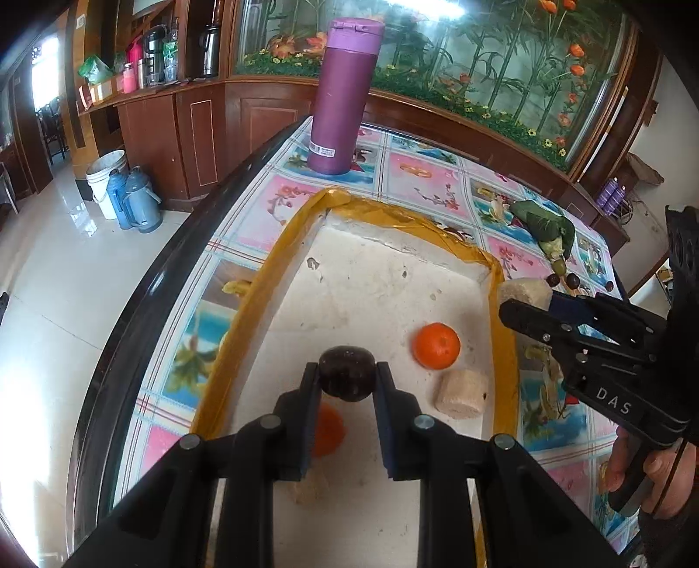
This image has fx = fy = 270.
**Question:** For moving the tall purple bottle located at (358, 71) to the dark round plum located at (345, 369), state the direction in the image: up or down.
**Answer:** down

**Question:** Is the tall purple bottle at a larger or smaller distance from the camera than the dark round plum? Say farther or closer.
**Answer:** farther

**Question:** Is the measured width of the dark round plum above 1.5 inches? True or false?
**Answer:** false

